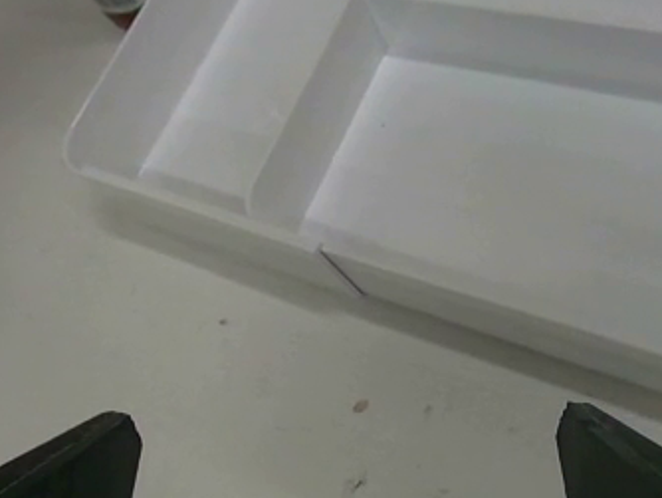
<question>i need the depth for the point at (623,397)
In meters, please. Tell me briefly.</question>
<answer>The point at (623,397) is at a depth of 0.233 meters.</answer>
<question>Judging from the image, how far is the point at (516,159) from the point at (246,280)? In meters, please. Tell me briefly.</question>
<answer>distance from the point at (516,159) to the point at (246,280) is roughly 0.113 meters</answer>
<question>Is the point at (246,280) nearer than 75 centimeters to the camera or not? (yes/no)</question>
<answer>Yes</answer>
